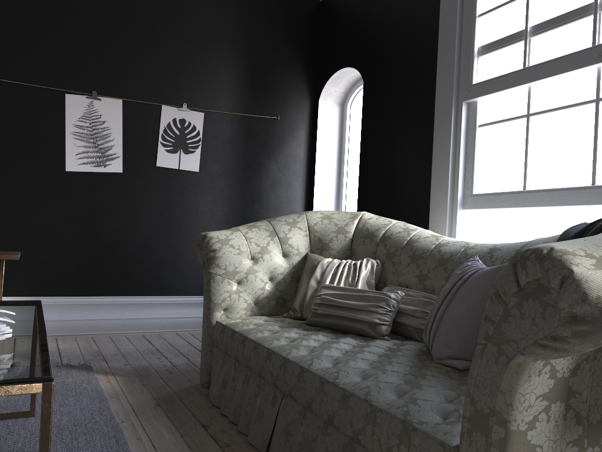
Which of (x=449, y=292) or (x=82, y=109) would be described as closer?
(x=449, y=292)

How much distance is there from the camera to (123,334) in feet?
15.2

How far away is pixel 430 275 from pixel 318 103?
3.17 meters

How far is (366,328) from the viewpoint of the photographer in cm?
259

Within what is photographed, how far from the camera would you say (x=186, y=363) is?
12.2 feet

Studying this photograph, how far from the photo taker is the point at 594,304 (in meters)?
1.00

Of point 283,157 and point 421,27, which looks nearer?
point 421,27

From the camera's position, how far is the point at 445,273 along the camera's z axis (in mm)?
2739

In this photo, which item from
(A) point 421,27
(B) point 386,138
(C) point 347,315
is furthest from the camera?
(B) point 386,138

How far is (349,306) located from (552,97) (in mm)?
1680

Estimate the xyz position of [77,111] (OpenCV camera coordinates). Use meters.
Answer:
(-1.93, -1.08, 4.50)

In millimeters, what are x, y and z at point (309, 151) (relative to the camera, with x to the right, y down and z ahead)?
(91, -904, 5559)

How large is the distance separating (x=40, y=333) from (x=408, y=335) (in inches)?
65.5

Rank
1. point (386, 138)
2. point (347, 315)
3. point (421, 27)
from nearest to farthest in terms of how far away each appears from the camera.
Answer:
1. point (347, 315)
2. point (421, 27)
3. point (386, 138)

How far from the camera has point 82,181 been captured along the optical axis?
4.53 meters

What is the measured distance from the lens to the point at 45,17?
4.37 metres

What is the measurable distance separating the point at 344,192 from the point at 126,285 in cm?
239

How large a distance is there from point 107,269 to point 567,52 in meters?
3.87

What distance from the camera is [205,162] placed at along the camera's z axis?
16.5 feet

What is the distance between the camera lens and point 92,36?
14.9ft

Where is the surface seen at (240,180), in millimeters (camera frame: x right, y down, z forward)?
(-602, -553, 5206)

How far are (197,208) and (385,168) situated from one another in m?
1.84
